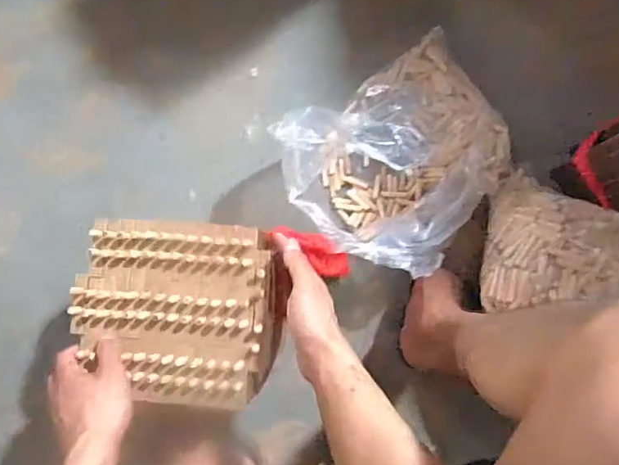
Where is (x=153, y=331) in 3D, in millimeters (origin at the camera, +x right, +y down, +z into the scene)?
(-171, 108, 553)

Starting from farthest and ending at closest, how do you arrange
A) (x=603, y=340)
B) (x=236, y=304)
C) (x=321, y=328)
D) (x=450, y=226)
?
(x=450, y=226)
(x=236, y=304)
(x=321, y=328)
(x=603, y=340)

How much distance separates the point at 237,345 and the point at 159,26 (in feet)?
1.813

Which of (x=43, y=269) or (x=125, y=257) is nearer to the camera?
(x=125, y=257)

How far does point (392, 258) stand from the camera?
0.646 metres

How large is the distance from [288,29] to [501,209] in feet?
1.339

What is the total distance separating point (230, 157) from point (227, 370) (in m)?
0.358

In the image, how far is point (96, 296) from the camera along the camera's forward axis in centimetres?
55.5

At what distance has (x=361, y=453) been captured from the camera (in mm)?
394

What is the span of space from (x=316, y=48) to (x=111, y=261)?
17.42 inches

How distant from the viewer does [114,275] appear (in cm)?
55.9

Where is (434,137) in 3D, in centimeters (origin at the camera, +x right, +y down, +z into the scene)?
(18.0, -13.7, 73.6)

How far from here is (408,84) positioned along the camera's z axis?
769 mm

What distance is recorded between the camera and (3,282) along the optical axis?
778 mm

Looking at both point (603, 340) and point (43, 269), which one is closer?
point (603, 340)

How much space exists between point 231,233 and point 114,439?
0.230 meters

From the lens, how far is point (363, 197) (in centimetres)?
75.2

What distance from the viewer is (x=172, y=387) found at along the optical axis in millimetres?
552

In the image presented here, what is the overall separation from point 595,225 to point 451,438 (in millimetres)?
329

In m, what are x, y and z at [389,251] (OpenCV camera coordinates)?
(0.102, 0.024, 0.647)

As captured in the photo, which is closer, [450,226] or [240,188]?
[450,226]

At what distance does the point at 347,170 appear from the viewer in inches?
29.95

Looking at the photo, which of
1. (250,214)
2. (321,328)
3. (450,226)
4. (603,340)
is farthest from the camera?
(250,214)
